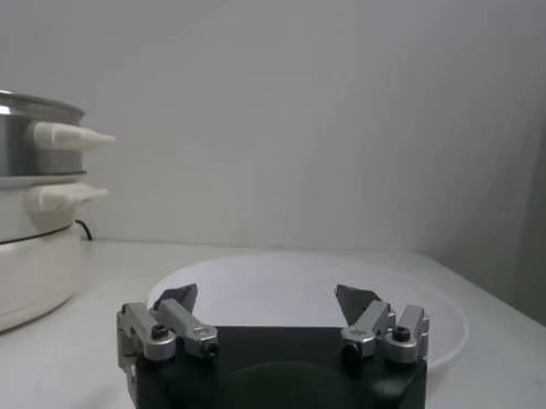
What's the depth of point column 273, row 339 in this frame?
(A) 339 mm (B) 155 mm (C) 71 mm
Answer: B
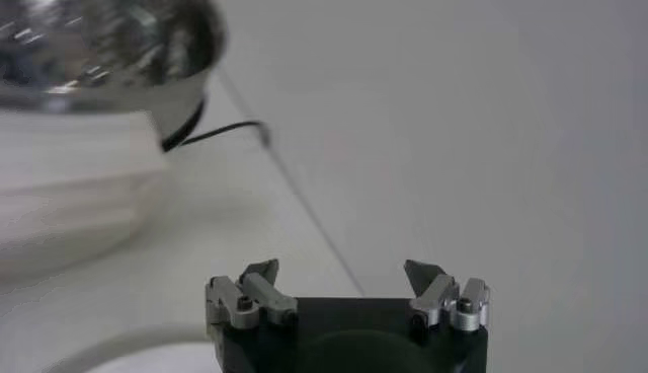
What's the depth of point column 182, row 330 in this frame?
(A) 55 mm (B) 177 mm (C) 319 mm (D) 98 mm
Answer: C
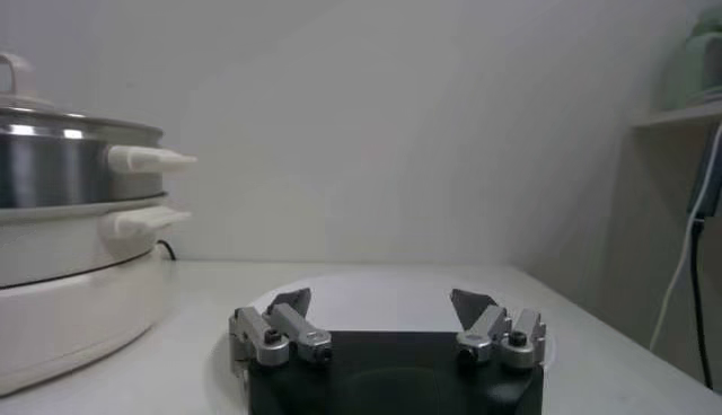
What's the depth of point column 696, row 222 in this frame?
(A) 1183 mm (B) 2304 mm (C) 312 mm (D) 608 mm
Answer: D
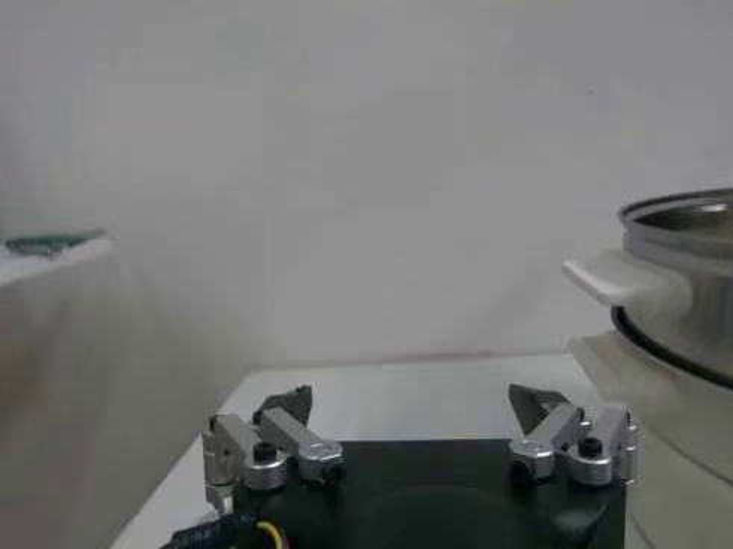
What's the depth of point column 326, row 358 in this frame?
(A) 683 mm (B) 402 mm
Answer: A
